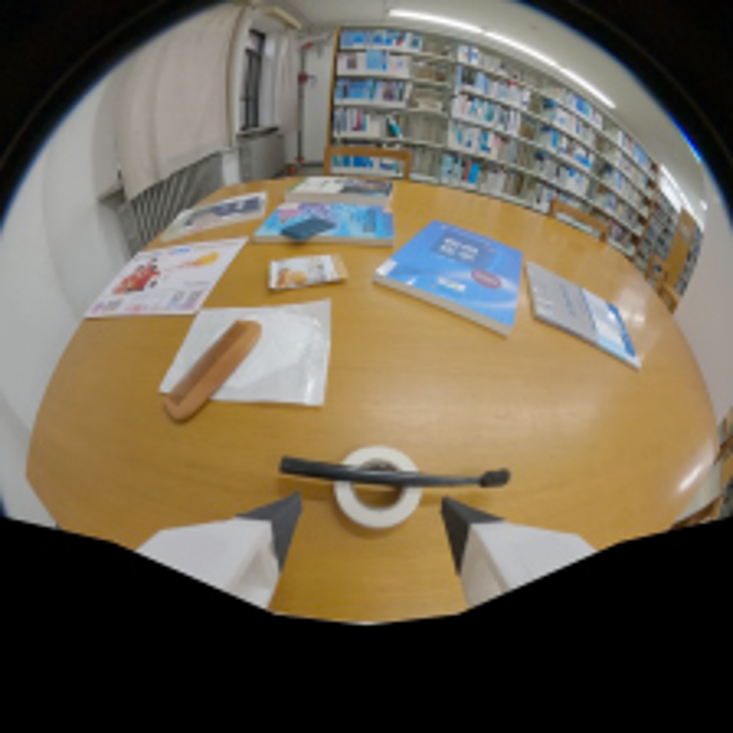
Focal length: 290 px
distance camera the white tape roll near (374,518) Relative to the camera, the white tape roll near (374,518) sits at a depth of 18.8cm.
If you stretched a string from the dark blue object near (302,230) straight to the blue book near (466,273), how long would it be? The dark blue object near (302,230) and the blue book near (466,273) are 28.9cm apart.
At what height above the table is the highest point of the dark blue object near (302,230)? Measured up from the table, the highest point of the dark blue object near (302,230) is at 1.7cm.
